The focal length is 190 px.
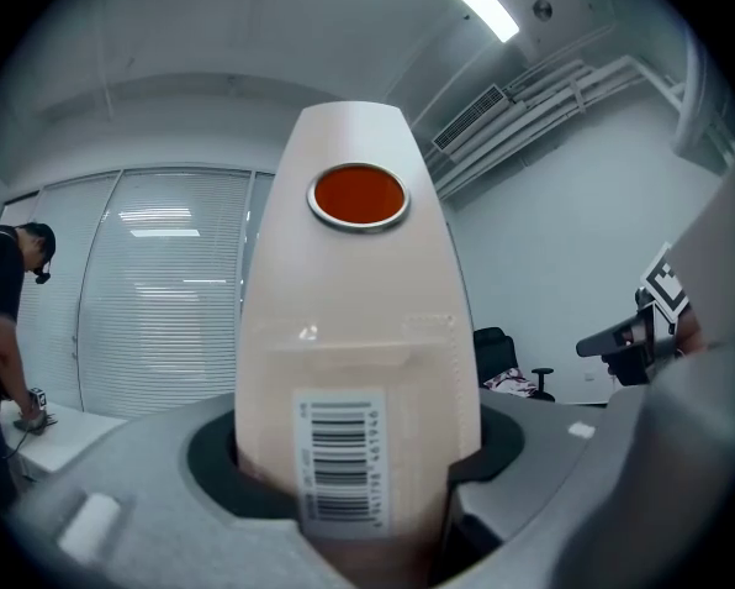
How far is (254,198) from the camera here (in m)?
1.076

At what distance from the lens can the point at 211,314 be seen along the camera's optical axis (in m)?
0.808

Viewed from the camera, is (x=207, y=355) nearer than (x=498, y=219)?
Yes

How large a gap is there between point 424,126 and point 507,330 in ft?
8.397

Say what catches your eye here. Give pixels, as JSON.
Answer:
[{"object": "flat box", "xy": [353, 351]}]

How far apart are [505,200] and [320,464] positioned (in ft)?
9.010

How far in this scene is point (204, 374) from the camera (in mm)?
717

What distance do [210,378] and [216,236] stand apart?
0.806 m

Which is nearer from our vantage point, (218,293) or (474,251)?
(218,293)

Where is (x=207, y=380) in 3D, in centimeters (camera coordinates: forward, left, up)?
(71.8, 81.0, -44.5)

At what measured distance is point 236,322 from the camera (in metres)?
0.866

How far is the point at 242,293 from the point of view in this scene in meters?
0.918

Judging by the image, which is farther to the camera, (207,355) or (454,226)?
(454,226)

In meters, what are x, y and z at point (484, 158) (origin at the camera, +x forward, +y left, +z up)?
(1.650, -1.340, 1.543)

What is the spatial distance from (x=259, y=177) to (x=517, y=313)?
2.674 metres

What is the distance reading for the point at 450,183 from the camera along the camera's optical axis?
205.7cm

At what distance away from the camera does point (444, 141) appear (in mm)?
1605

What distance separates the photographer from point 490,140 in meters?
1.427
